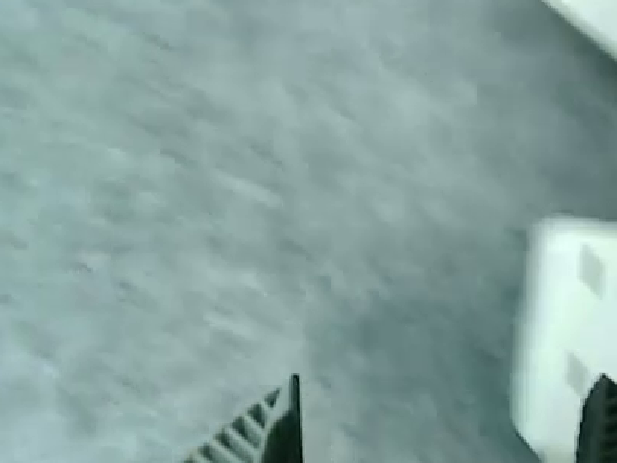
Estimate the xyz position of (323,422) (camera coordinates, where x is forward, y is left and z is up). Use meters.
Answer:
(0.160, -0.003, -0.045)

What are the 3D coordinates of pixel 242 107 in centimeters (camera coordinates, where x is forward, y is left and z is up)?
(16.7, 1.5, 2.9)

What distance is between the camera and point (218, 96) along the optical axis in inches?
6.59

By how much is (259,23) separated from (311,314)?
7.0cm

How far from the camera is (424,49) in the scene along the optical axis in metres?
0.17

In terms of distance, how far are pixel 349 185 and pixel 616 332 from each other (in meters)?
0.07

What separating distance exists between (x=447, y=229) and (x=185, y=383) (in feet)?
0.23

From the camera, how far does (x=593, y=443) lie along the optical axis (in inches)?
3.92

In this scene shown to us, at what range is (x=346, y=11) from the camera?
16.7 cm

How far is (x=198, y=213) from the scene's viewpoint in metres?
0.17

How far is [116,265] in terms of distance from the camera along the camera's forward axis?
0.17m

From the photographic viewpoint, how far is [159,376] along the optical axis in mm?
163

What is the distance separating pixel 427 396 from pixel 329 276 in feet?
0.12

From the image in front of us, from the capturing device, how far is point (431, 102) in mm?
165

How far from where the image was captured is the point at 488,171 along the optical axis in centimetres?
16.3

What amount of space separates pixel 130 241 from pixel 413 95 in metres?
0.07

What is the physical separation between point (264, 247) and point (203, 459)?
0.231ft

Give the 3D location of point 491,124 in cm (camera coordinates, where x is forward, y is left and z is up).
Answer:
(16.4, -4.4, 2.6)
